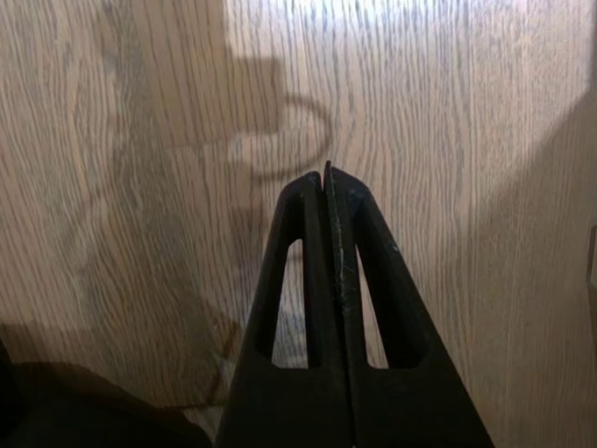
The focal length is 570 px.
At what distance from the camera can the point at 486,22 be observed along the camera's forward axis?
432 millimetres

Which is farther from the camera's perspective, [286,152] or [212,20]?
[286,152]

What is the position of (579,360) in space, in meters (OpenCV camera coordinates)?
(0.279, 0.136, 0.575)

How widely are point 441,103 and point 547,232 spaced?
0.160 metres

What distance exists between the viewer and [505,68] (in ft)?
1.469

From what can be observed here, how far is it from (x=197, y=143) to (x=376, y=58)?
0.519 ft

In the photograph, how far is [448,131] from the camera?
467 mm

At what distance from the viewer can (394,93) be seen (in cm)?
45.1

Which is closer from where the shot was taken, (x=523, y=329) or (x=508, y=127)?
(x=508, y=127)

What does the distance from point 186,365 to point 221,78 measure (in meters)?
0.278

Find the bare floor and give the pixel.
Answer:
(66,114)

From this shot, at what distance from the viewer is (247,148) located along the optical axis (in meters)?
0.462

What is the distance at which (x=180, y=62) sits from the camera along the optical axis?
1.416 feet

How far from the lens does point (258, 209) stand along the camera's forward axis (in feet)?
1.592

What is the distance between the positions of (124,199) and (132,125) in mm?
65

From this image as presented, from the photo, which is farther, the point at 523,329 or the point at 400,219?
the point at 523,329

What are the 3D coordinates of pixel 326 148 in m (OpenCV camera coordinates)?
(0.021, -0.064, 0.466)

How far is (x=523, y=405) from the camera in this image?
594 mm
